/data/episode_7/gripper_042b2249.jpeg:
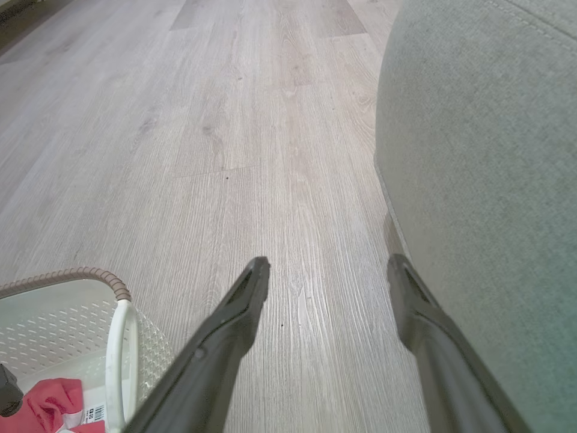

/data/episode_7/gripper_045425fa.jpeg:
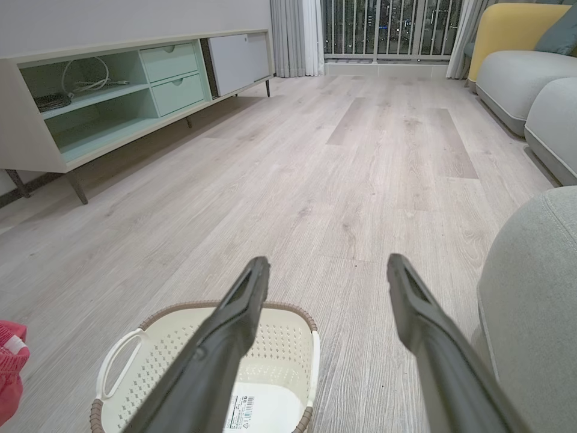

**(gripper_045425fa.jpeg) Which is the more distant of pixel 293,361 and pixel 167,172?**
pixel 167,172

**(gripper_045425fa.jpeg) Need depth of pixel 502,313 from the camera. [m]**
0.426

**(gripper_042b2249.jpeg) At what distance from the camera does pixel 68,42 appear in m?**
1.392

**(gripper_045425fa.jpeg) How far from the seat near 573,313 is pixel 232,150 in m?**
1.601

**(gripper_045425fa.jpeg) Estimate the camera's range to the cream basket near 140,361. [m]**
0.509

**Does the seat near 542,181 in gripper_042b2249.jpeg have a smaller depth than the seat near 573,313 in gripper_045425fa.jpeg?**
yes

